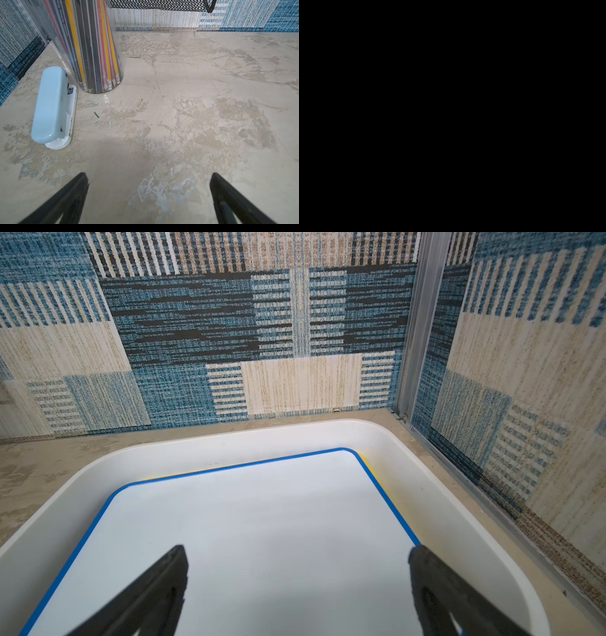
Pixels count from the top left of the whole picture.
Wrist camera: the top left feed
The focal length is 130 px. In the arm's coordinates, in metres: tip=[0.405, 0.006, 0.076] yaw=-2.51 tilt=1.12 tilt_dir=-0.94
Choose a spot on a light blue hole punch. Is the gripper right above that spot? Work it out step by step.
Light blue hole punch: pixel (53, 105)
Where the gripper would land: (149, 190)
Offset right in the image ≈ -0.125 m
Offset up in the image ≈ 0.085 m
Image right, in the arm's axes = (cos(yaw), sin(yaw)) = (cos(-2.51), sin(-2.51)) = (-0.807, -0.590)
Image up, in the arm's axes = (-sin(yaw), cos(yaw)) = (0.590, -0.807)
Move = offset right × image right + offset up × image up = -0.125 × (-0.807, -0.590) + 0.085 × (0.590, -0.807) = (0.151, 0.005) m
New position = tip + move = (0.405, 0.006) + (0.151, 0.005) = (0.556, 0.011) m
Distance to move = √(0.151² + 0.005²) = 0.151 m
Lined up (within 0.02 m)? 0.151 ≥ 0.02, so no
